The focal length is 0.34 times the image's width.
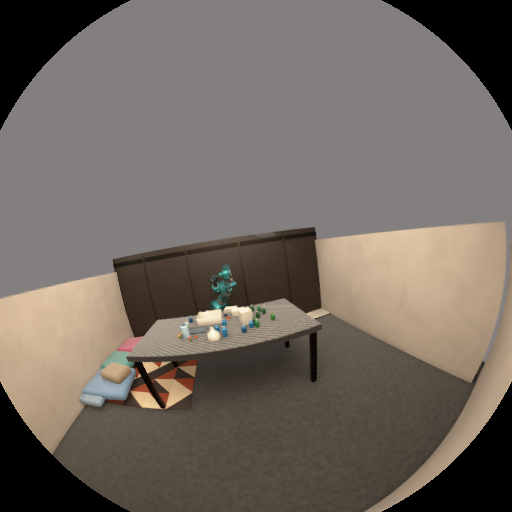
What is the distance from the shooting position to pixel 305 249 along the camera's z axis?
10.210 feet

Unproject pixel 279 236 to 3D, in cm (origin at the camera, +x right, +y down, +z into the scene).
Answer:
(41.4, -34.4, 299.8)

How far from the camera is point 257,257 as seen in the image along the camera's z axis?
293.3 cm

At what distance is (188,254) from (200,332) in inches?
61.84

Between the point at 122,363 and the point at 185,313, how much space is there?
1.414m

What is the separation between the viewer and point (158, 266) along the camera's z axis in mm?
2594

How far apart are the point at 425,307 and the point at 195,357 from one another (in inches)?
84.86

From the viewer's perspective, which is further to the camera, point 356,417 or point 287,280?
point 287,280

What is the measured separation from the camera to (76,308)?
4.038 ft

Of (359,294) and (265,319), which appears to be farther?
(359,294)

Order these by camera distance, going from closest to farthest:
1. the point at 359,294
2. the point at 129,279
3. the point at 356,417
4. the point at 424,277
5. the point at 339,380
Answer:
the point at 356,417 → the point at 424,277 → the point at 339,380 → the point at 359,294 → the point at 129,279

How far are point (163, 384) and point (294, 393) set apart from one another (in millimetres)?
1501

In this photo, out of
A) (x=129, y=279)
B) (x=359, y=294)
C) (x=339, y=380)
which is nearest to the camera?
(x=339, y=380)

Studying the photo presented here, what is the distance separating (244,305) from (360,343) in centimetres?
196.6

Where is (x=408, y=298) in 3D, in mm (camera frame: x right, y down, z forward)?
(1624, 453, 1280)

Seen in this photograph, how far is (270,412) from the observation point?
1066 millimetres

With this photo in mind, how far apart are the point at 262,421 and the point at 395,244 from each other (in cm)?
214.6

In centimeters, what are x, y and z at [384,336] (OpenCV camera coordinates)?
(165.5, 103.7, 160.6)

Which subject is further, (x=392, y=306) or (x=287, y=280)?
(x=287, y=280)

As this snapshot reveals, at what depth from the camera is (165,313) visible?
2626 millimetres

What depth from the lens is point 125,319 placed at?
2370 millimetres

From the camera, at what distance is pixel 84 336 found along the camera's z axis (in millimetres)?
1226

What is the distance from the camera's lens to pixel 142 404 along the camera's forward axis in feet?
3.400
